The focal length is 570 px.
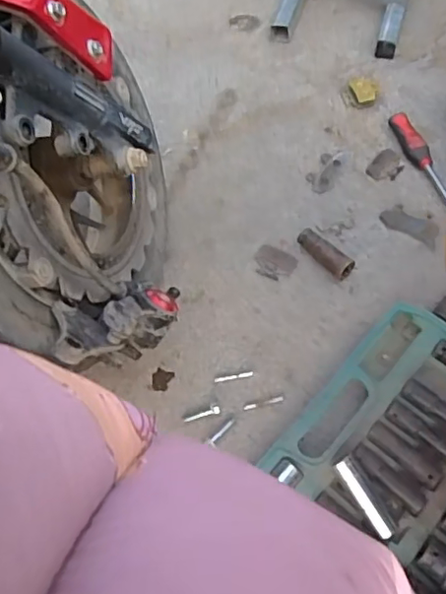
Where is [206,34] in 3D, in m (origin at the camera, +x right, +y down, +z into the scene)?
(-0.025, -0.435, 0.922)

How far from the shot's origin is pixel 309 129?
80.7cm

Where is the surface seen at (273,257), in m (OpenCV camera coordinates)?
(0.065, -0.050, 0.707)

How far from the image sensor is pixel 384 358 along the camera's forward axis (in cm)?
62.4

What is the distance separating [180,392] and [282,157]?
362 mm

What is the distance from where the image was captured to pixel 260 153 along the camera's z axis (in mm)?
796

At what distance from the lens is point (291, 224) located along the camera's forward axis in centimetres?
72.6

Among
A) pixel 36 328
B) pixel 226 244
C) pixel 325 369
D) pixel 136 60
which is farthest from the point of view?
pixel 136 60

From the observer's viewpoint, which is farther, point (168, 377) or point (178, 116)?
point (178, 116)

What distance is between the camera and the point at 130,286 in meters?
0.559

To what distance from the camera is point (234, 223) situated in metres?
0.743

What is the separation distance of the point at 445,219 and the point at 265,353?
28.9cm

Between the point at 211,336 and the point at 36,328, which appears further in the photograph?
the point at 211,336

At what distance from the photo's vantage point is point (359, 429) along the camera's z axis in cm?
57.7

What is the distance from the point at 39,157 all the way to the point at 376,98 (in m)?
0.496

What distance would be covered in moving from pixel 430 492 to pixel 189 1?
2.806ft

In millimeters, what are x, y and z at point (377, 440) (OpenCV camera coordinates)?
(157, 144, 568)

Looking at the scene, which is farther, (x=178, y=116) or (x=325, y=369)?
(x=178, y=116)

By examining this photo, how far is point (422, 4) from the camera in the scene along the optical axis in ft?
2.965

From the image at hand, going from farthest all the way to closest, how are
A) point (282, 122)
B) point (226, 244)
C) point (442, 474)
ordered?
point (282, 122) → point (226, 244) → point (442, 474)

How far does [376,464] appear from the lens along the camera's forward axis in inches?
21.62

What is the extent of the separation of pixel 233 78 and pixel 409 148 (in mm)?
303

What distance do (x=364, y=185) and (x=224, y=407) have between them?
345 mm
